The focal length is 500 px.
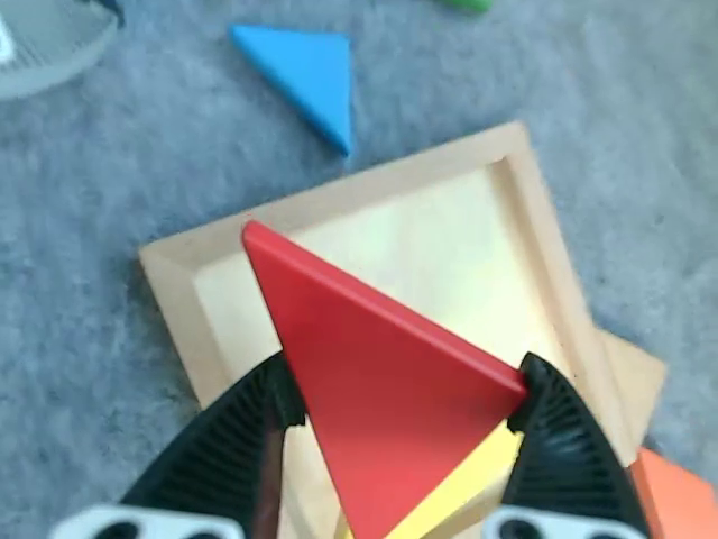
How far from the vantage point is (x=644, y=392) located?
0.564 feet

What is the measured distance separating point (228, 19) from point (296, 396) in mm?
110

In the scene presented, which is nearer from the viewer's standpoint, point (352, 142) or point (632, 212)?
point (352, 142)

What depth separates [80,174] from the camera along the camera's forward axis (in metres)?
0.13

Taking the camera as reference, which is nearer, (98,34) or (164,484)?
(164,484)

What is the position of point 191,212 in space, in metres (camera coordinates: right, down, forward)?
(-0.050, -0.016, 0.142)

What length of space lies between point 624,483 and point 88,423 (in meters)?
0.12

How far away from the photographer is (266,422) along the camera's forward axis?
0.10 m

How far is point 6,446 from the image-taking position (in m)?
0.13

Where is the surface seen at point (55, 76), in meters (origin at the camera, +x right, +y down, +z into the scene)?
(-0.082, -0.050, 0.132)

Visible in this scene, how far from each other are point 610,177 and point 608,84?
3.4cm

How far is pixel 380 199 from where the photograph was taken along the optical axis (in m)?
0.15

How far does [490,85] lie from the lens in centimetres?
17.0

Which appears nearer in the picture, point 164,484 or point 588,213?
point 164,484

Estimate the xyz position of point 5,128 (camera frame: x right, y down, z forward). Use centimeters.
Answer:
(-9.4, -3.6, 13.0)

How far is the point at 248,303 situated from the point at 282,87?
62 millimetres

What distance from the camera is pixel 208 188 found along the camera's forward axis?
143 mm

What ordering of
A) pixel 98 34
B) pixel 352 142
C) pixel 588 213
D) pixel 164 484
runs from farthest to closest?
pixel 588 213 > pixel 352 142 > pixel 98 34 > pixel 164 484

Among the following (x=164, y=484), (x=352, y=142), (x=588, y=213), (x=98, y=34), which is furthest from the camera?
(x=588, y=213)

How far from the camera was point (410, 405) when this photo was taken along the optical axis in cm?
10.5

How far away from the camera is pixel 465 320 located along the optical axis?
0.16 meters

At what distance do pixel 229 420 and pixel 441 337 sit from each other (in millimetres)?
42

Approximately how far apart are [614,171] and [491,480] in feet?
0.38
